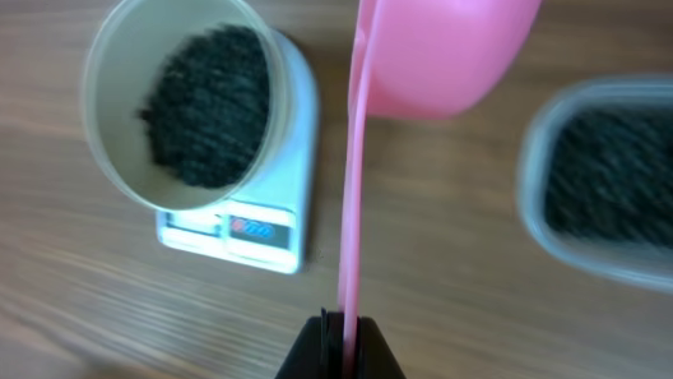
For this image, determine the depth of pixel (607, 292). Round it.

32cm

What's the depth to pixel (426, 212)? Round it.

35cm

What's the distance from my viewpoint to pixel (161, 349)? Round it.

46cm

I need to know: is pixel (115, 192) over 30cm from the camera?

yes

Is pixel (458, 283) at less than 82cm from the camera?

yes

